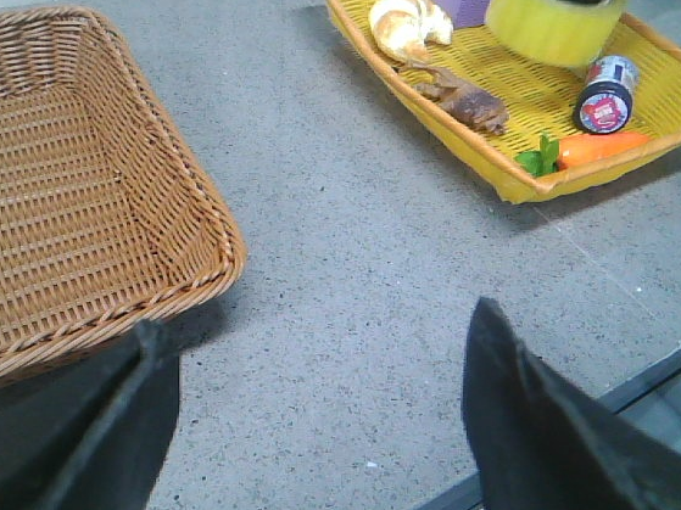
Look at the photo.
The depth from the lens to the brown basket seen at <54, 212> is 0.414 metres.
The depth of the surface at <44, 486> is 0.069 metres.
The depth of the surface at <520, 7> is 0.503 metres.
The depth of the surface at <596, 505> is 0.073 metres.
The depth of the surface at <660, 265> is 0.471 metres.
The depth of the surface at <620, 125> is 0.550 metres.
